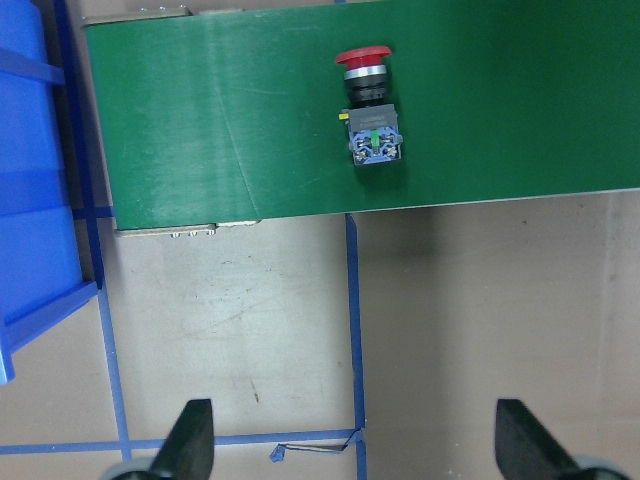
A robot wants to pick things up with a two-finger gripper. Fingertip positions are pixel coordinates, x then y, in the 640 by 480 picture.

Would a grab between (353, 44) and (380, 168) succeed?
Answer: Yes

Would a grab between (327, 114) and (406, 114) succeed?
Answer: Yes

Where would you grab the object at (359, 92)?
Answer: [[331, 123], [402, 115]]

